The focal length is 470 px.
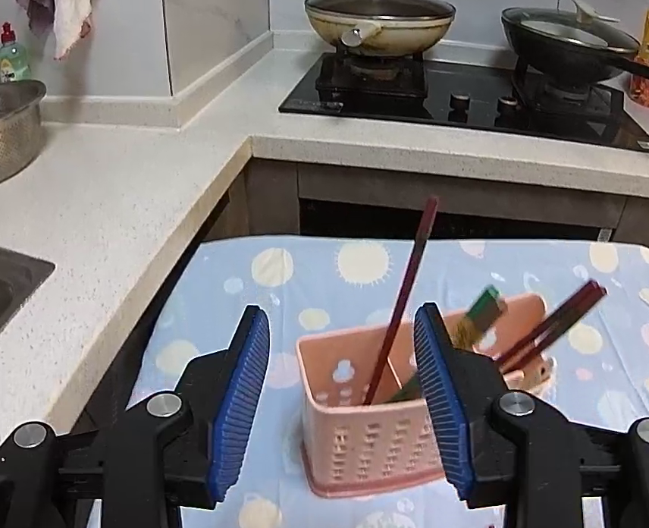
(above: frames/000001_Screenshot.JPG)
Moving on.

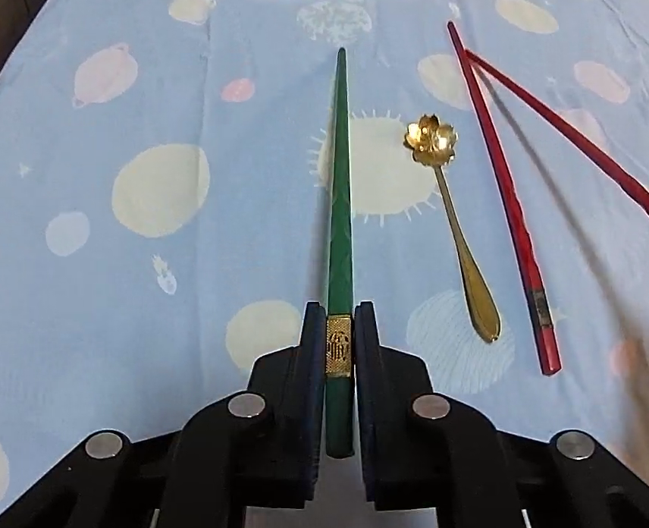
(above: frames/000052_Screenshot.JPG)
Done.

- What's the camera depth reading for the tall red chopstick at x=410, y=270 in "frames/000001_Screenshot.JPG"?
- 0.297 m.
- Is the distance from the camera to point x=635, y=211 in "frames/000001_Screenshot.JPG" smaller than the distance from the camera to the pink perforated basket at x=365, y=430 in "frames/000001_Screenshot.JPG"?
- No.
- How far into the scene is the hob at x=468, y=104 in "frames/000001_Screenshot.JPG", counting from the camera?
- 0.791 m.
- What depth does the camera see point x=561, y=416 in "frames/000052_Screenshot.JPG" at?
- 0.176 m.
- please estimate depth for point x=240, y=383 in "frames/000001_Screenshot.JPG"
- 0.095 m.
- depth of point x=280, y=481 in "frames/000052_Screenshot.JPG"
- 0.068 m.
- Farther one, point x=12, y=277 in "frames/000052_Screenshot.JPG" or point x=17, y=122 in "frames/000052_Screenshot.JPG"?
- Point x=17, y=122 in "frames/000052_Screenshot.JPG".
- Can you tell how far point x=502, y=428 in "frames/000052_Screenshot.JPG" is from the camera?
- 0.174 m.
